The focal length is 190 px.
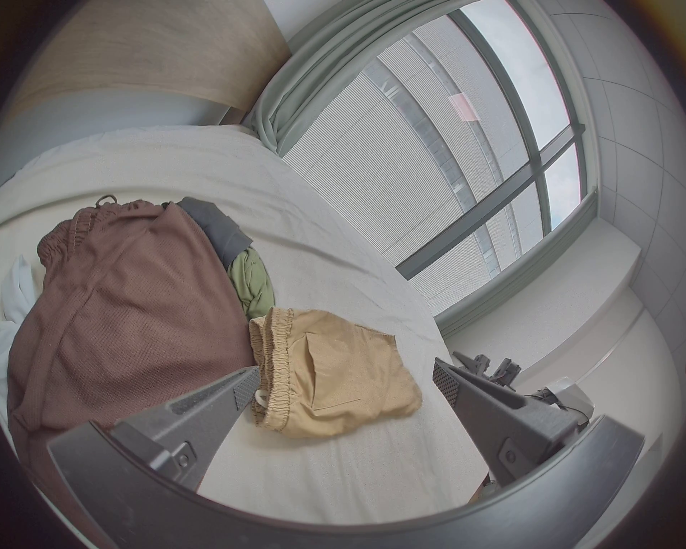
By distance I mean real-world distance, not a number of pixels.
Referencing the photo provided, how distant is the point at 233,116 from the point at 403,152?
1.037 metres

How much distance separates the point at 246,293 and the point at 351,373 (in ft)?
0.812

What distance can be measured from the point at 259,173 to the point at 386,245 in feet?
3.732

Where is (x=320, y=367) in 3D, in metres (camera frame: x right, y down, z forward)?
(-0.035, 0.145, 0.270)

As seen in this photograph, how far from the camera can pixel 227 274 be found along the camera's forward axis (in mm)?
243

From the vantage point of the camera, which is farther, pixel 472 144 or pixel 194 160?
pixel 472 144

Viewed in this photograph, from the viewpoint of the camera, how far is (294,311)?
25.3 centimetres

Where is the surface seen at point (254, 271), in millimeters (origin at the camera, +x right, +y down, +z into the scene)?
(-142, -4, 282)

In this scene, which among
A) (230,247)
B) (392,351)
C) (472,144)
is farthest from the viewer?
(472,144)

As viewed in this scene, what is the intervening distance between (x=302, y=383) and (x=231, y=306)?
0.143 metres

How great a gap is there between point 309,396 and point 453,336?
233.8 cm

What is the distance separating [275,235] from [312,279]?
5.74 inches

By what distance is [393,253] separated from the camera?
1572mm

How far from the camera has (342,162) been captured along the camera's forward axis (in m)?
1.078

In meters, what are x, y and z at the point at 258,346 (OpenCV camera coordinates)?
(-0.113, 0.096, 0.226)

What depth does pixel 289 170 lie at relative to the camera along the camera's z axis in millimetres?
918

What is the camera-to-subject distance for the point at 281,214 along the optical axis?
1.779 ft

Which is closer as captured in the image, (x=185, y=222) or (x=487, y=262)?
(x=185, y=222)

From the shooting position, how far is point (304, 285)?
43.1 cm

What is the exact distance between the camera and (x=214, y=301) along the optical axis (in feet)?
0.681

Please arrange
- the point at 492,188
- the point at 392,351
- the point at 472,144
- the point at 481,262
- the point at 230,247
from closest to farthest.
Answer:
the point at 230,247 < the point at 392,351 < the point at 472,144 < the point at 492,188 < the point at 481,262

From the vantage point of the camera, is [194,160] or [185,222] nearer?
[185,222]

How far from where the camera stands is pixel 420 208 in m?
1.328
